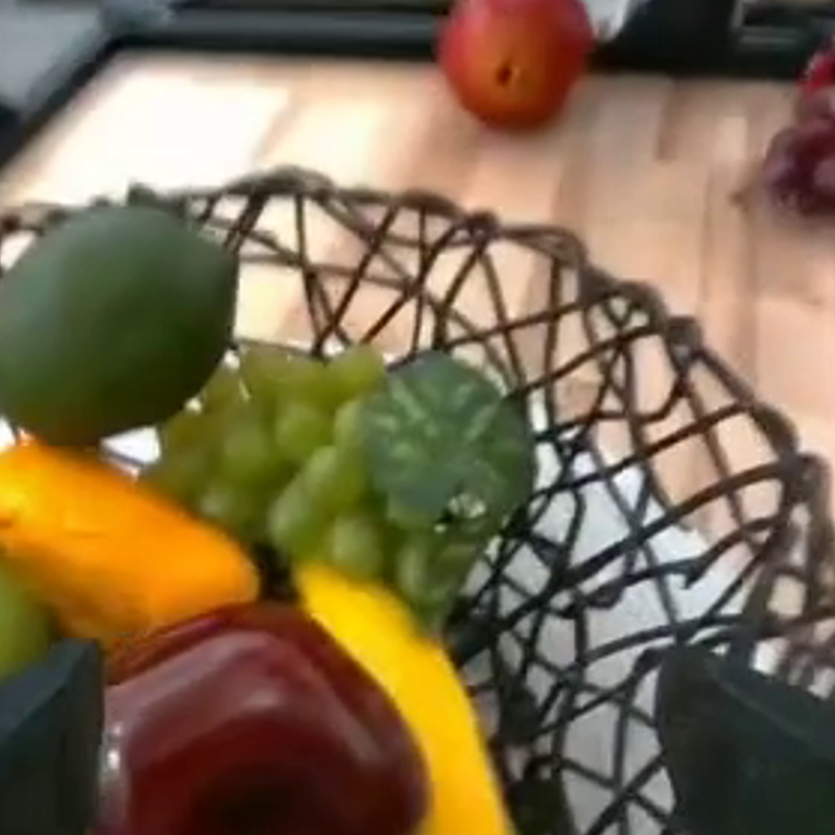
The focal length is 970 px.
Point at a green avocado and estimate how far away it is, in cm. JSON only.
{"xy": [112, 306], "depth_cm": 28.3}
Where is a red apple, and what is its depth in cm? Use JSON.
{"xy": [264, 776], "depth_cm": 18.1}
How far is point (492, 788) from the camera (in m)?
0.230
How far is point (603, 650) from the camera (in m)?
0.302
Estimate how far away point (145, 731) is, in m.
0.183
